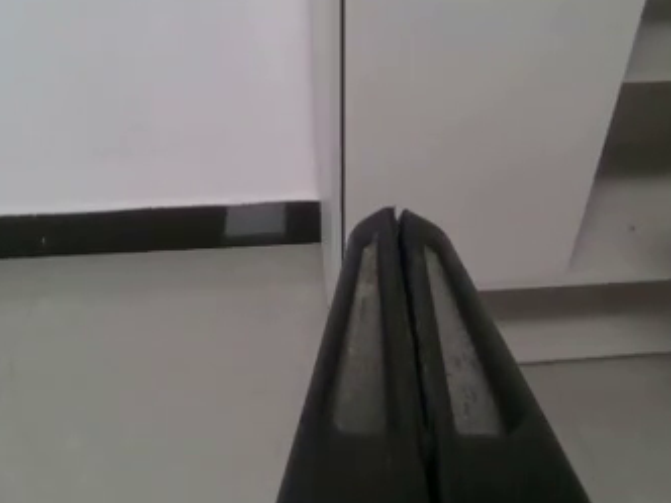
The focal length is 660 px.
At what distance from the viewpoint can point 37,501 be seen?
2.107 feet

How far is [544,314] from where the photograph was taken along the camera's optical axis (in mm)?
788

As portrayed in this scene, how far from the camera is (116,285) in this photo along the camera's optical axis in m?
0.842

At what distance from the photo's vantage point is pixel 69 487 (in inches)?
25.70

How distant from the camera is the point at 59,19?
2.326 ft

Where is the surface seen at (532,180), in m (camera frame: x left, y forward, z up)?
(-0.176, 0.594, 0.064)

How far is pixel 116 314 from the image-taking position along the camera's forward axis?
2.658 feet

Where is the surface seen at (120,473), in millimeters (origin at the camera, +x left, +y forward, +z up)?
(219, 664, -225)

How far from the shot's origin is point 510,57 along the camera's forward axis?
514 mm

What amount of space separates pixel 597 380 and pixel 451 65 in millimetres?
437

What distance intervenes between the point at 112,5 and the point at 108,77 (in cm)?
8.3

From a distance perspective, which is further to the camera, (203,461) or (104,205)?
(104,205)

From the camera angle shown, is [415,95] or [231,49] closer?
[415,95]

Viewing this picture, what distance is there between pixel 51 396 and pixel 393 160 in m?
0.464

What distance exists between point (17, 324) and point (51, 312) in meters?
0.041

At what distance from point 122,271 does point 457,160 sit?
1.611 feet

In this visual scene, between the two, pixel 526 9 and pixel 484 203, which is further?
pixel 484 203

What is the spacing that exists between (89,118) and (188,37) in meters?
0.157

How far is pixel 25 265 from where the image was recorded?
865mm

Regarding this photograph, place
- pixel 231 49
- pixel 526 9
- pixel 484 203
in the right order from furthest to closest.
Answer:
pixel 231 49 → pixel 484 203 → pixel 526 9

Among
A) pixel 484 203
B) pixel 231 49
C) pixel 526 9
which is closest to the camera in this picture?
pixel 526 9

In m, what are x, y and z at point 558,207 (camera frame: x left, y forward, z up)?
(-0.208, 0.617, 0.042)

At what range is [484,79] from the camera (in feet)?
1.721
